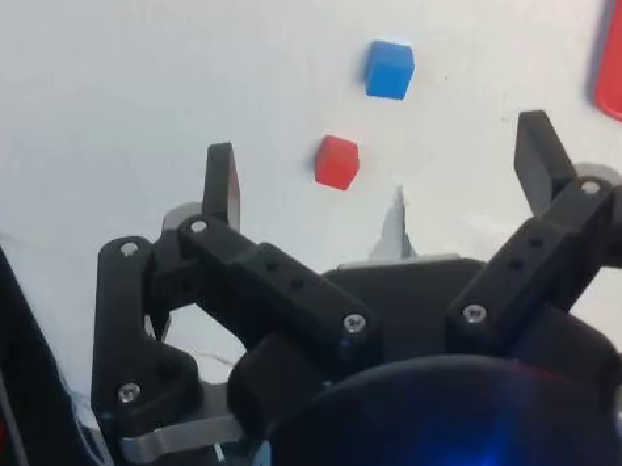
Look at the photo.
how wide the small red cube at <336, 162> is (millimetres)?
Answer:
About 36 mm across.
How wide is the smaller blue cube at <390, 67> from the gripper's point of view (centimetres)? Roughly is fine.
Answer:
Around 4 cm across.
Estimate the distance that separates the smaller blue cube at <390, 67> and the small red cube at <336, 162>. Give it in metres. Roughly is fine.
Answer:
The distance is about 0.09 m.
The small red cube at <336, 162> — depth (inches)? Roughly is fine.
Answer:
Maybe 25 in.
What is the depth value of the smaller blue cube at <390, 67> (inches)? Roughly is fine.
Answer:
That's 23 in.
